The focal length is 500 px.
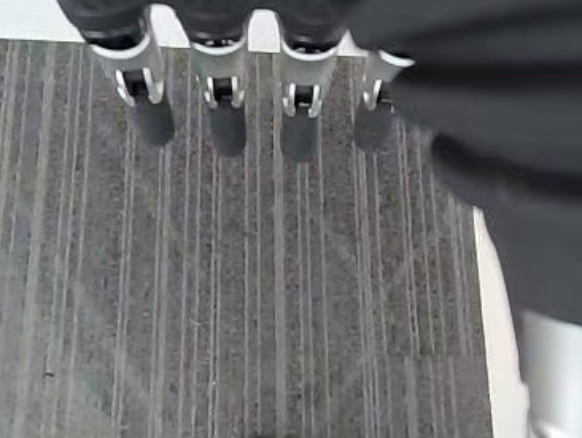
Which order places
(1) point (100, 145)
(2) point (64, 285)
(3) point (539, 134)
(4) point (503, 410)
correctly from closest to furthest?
(3) point (539, 134) < (4) point (503, 410) < (2) point (64, 285) < (1) point (100, 145)

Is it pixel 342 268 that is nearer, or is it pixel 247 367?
pixel 247 367

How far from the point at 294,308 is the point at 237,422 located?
15.5 cm

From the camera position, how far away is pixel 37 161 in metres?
0.661

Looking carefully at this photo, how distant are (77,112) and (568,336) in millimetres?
710

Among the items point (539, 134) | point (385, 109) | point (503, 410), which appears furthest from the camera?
point (503, 410)

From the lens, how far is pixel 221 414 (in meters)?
0.586

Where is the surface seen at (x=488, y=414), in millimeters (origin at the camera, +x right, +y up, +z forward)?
(247, -244, 597)

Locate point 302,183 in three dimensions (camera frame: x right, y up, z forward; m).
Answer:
(0.017, 0.046, 0.675)

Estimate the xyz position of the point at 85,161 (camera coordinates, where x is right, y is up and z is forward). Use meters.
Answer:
(-0.267, 0.073, 0.665)

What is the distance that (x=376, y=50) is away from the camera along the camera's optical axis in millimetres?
73

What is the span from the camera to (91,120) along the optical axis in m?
0.681

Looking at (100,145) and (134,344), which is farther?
(100,145)

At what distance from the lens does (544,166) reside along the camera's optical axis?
61 millimetres

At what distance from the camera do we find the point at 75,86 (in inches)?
27.27

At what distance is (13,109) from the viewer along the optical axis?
67.8cm

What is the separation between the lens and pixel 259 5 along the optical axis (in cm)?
8.8

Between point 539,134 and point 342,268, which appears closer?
point 539,134

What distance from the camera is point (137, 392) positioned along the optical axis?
0.589m

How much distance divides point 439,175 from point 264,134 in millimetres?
623

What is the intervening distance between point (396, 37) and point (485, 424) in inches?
25.12

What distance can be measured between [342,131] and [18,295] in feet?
1.529

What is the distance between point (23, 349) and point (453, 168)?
64.5 centimetres
